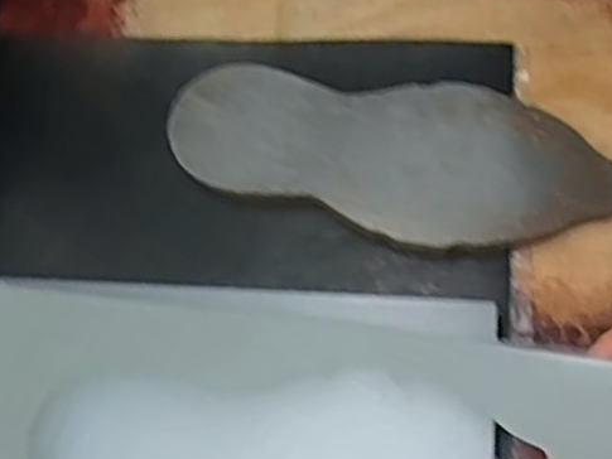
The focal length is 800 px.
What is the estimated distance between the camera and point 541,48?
520 millimetres

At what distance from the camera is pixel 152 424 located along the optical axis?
44.9 centimetres

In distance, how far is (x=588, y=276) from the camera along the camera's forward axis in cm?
46.0

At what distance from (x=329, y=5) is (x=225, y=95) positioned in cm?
11.1

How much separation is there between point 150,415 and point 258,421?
0.06 meters

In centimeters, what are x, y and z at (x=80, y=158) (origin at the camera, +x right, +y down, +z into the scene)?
(-14.8, -4.8, 55.3)

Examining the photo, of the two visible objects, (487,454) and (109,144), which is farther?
(109,144)

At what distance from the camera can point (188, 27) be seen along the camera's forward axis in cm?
57.6

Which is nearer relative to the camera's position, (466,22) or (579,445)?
(579,445)

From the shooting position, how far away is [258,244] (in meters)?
0.51

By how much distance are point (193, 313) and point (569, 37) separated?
0.30 meters

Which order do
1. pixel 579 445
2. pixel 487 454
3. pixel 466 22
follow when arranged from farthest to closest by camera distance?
pixel 466 22 → pixel 487 454 → pixel 579 445

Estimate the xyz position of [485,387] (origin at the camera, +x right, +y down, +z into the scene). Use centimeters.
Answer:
(8.7, 7.7, 38.5)

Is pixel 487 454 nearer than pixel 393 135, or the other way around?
pixel 487 454

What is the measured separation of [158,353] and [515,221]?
0.21 meters

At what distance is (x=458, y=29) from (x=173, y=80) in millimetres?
196

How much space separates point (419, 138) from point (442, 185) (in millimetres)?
34

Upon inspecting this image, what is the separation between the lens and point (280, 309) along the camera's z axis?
1.479ft

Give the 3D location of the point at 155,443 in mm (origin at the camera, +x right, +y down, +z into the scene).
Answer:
(-79, 114, 445)

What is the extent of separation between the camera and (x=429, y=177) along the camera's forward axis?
477 mm

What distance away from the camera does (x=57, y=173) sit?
551 mm

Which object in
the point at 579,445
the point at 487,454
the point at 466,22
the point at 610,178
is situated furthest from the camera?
the point at 466,22

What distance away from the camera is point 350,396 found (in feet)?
1.40
